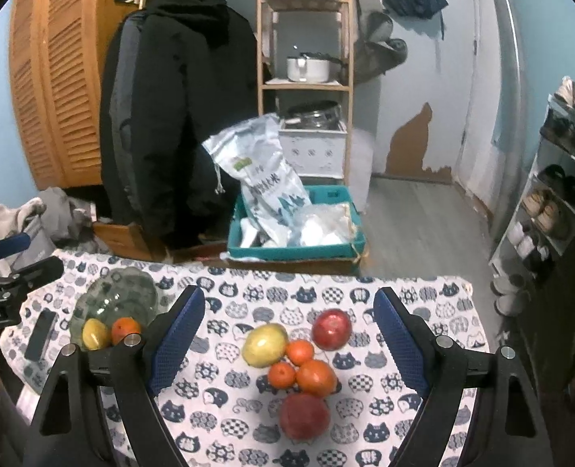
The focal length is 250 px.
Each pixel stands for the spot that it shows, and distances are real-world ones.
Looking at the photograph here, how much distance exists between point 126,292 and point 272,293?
1.122 ft

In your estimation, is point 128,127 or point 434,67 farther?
point 434,67

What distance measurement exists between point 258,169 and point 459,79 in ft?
5.063

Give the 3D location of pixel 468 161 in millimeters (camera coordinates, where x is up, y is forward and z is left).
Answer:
(501, 1382, -1296)

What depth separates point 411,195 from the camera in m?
1.474

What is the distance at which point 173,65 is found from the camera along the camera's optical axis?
19.64 inches

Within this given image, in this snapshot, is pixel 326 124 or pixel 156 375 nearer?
pixel 156 375

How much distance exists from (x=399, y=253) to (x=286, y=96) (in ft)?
2.834

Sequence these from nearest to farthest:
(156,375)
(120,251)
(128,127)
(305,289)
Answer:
(156,375)
(305,289)
(128,127)
(120,251)

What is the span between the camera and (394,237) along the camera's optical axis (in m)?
1.168

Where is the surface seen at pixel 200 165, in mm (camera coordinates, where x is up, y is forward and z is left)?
(198, 675, 252)

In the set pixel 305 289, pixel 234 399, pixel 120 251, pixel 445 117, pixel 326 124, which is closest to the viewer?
pixel 234 399

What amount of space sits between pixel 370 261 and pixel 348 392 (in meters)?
0.788

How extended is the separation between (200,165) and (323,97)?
597 millimetres

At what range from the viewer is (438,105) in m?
1.262

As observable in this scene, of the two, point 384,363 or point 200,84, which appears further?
point 200,84

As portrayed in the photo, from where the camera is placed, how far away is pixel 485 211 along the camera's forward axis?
4.178 ft

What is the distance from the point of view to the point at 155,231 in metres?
0.695

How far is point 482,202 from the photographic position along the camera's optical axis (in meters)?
1.323

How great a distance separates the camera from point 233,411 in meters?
0.302

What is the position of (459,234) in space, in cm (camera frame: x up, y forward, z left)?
(-1.3, 115.8, -96.3)

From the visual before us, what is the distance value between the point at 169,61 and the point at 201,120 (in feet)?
0.659

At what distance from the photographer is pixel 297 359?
0.352m
